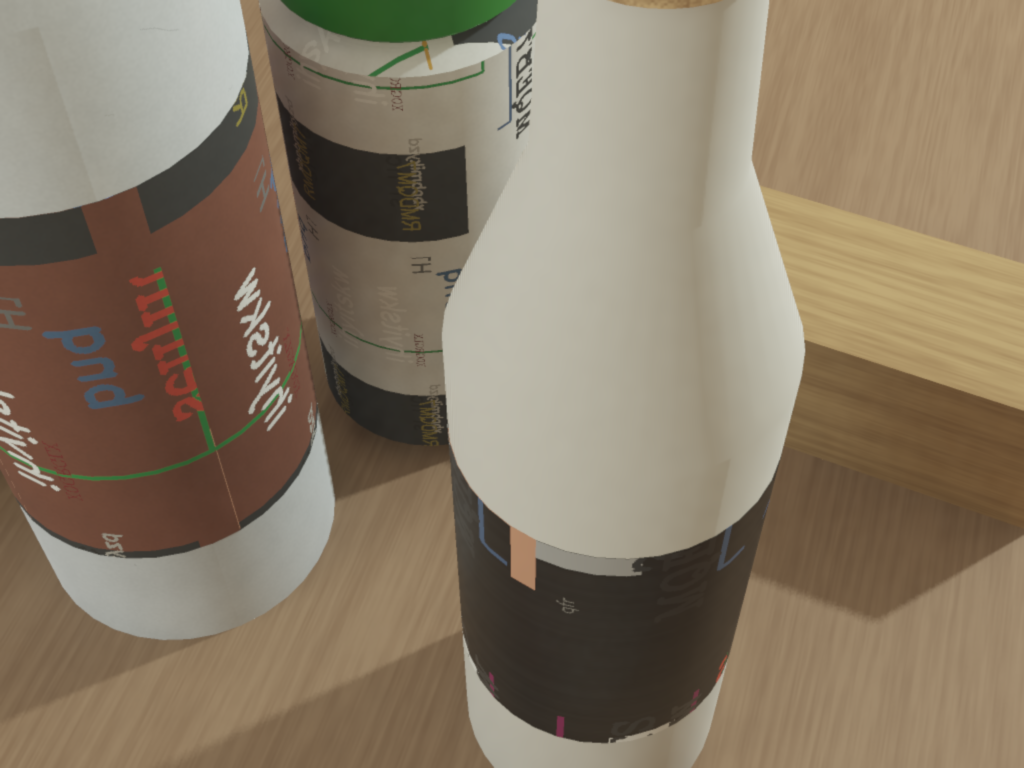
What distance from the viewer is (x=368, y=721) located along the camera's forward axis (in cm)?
33.5

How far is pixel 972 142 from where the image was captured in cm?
45.9

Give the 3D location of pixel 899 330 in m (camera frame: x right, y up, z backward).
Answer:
(0.098, 0.014, -0.350)

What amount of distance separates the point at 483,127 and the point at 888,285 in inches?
4.98

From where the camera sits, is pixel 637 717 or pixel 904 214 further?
pixel 904 214

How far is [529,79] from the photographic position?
29.6 cm

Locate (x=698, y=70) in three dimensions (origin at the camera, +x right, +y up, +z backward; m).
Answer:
(0.023, 0.038, -0.169)

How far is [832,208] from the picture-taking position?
377 millimetres

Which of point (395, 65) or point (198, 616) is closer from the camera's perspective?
point (395, 65)

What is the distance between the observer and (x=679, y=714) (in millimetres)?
289

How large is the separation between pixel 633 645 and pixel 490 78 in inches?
4.64

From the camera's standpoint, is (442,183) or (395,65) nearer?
(395,65)

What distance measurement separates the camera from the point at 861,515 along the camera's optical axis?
14.57 inches

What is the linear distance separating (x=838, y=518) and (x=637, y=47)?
0.751 ft

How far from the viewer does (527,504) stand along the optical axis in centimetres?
22.5

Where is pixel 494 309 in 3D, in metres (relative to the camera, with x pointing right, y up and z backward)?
(-0.003, 0.011, -0.209)

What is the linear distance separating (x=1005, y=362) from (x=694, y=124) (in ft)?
0.65

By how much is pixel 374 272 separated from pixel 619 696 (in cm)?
11.5

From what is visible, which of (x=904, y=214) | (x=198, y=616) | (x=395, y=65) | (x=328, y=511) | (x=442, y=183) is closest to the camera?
(x=395, y=65)

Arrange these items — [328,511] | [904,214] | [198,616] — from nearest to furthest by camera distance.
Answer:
[198,616], [328,511], [904,214]

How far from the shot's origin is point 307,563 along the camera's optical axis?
35.7 cm

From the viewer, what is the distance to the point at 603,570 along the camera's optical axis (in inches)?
9.17

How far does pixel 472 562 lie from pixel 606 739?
0.183ft
